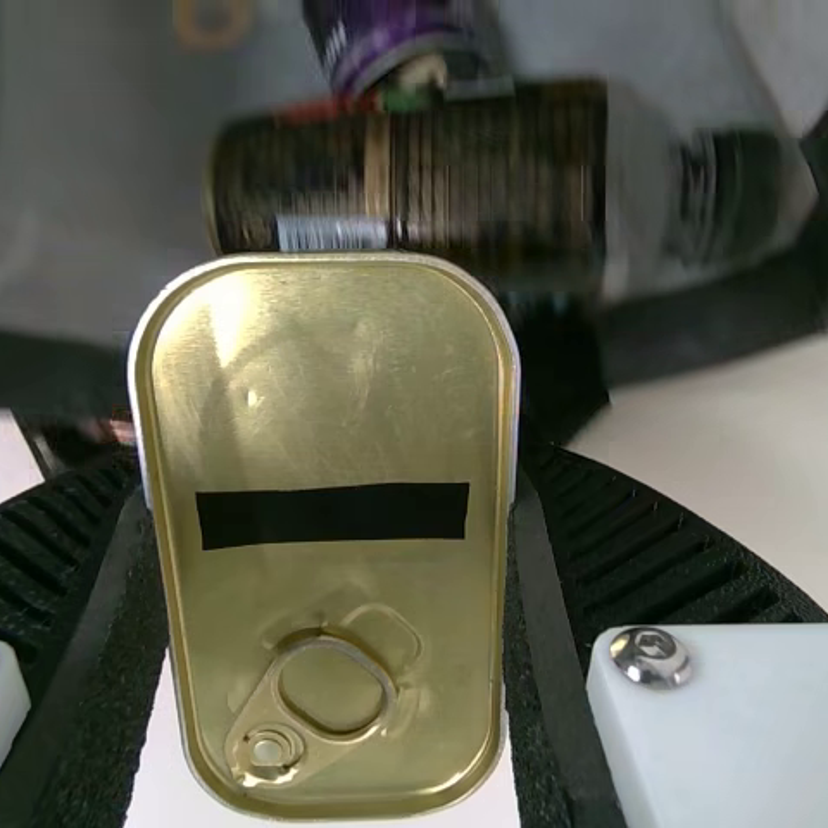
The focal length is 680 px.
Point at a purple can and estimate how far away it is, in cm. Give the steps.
Pixel: (366, 38)
Edges: (316, 48), (482, 48)
Size in the image = 482 - 316 = 166 px
Actual size ~ 5.4 cm
Depth = focal length * actual size / size in the image = 680 * 5.4 / 166 = 22.1 cm
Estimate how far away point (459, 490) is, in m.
0.101
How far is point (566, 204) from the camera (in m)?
0.175
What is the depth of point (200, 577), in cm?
10.3
